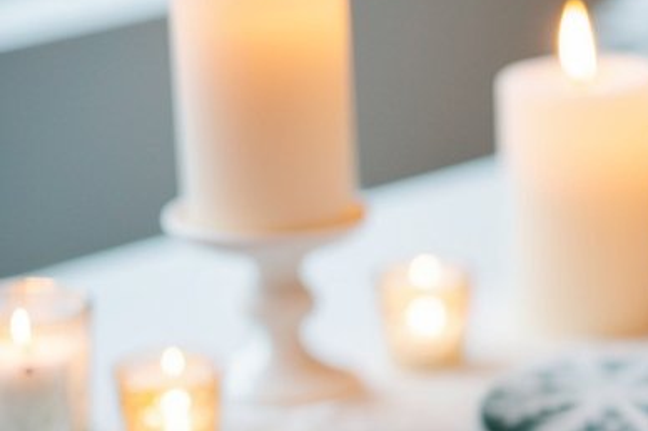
open gripper how much for the white candle holder at (278, 313)? I need it in feet. about 0.2 feet
